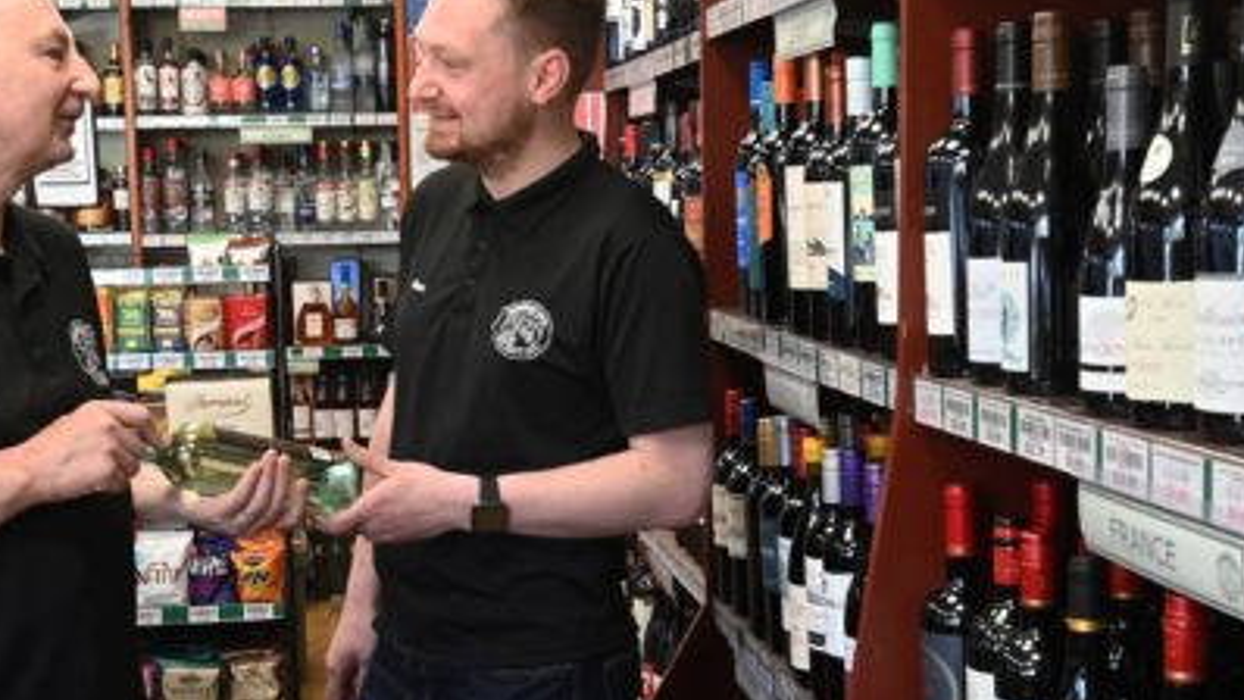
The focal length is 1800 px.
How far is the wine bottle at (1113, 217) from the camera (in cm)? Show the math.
Edge pixels: (1124, 63), (1094, 410)
Physical size ≈ 30.7 cm
Apparent size = √((1124 - 1094)² + (410 - 63)²) = 348 px
Distance from the camera = focal length × physical size / apparent size = 1800 × 30.7 / 348 = 158.8 cm
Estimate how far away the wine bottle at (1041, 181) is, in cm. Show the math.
Edge pixels: (1043, 11), (1041, 396)
Physical size ≈ 36.1 cm
Apparent size = √((1043 - 1041)² + (396 - 11)²) = 385 px
Distance from the camera = focal length × physical size / apparent size = 1800 × 36.1 / 385 = 168.8 cm
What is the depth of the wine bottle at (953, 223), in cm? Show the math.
Edge pixels: (961, 27), (937, 374)
Physical size ≈ 35.3 cm
Apparent size = √((961 - 937)² + (374 - 27)²) = 348 px
Distance from the camera = focal length × physical size / apparent size = 1800 × 35.3 / 348 = 182.6 cm
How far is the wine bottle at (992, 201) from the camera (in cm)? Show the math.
Edge pixels: (1011, 21), (976, 377)
Physical size ≈ 34.9 cm
Apparent size = √((1011 - 976)² + (377 - 21)²) = 358 px
Distance from the camera = focal length × physical size / apparent size = 1800 × 34.9 / 358 = 175.5 cm
